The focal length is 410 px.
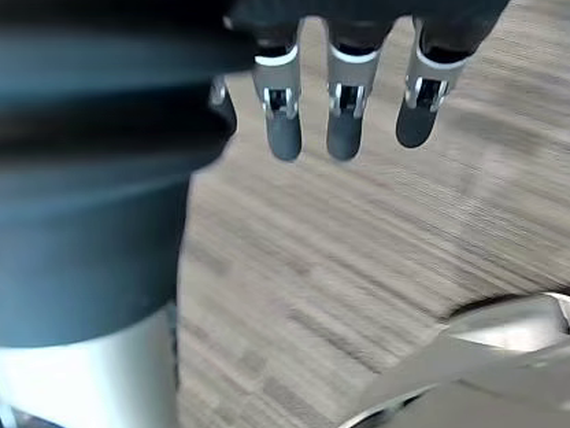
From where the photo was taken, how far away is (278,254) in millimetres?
634

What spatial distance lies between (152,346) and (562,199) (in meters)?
0.545

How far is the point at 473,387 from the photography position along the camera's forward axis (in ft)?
0.653

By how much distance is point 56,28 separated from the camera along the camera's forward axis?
46 millimetres

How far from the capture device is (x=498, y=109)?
53.1 centimetres

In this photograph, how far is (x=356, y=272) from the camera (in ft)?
1.895

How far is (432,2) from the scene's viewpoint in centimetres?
7.3

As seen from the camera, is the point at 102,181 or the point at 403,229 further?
the point at 403,229

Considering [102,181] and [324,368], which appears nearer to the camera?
[102,181]

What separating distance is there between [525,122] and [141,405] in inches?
22.44

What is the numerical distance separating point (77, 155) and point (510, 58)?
0.609 meters

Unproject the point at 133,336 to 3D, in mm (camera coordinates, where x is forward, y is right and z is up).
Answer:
(68, -25, -20)

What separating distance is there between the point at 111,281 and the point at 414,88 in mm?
111

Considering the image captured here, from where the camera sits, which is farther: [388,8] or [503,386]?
[503,386]

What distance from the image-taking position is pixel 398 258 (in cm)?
55.7

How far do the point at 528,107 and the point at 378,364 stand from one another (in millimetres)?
384

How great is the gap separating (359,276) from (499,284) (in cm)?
18.2

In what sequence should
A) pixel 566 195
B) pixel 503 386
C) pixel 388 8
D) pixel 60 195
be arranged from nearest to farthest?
pixel 60 195, pixel 388 8, pixel 503 386, pixel 566 195

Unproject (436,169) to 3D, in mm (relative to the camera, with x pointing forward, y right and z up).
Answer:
(556, 206, 60)

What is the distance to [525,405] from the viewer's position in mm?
173

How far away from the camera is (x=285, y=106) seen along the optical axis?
153 mm

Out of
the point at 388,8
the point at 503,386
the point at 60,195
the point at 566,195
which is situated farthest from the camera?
the point at 566,195

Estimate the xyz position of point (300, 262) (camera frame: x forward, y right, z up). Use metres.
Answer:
(0.616, 0.024, -0.074)
